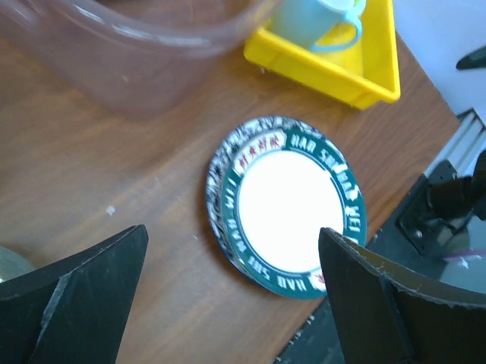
Left or right of the claw is the mug at (301, 22)? Reply in plain English. -> That's right.
What lateral offset do the fingertips have to make up to be aligned with the plate at (282, 183), in centimetres? Reply in plain English. -> Just about 5.2 cm right.
distance from camera to the mug at (301, 22), in centimetres? Reply in plain English. -> About 37.9 cm from the camera.
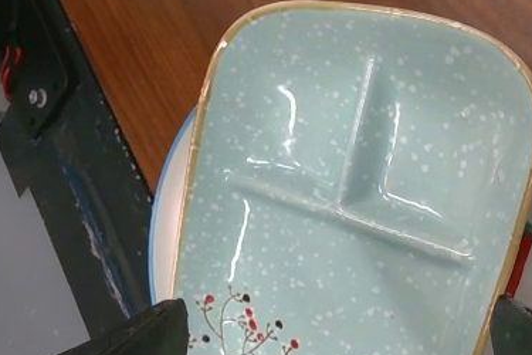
distance from camera to the plate at (339, 277), in centimetres? Reply in plain English. -> About 21.6 cm from the camera.
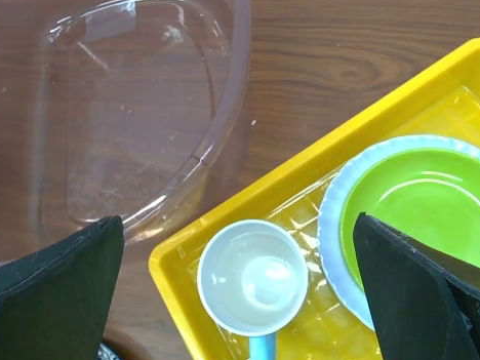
distance from camera to the plate at (448, 194), in centimetres? Reply in plain English. -> About 36.1 cm from the camera.
